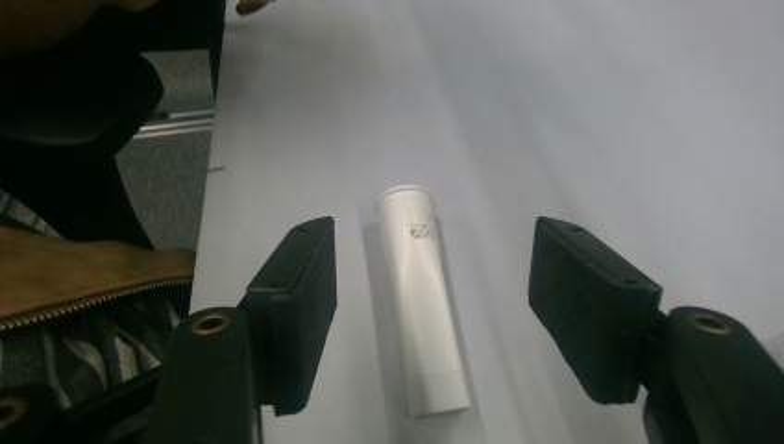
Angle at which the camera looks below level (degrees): 57
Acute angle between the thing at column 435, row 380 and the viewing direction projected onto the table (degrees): 9
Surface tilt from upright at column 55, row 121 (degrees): 82
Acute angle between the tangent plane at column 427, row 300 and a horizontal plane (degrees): 6
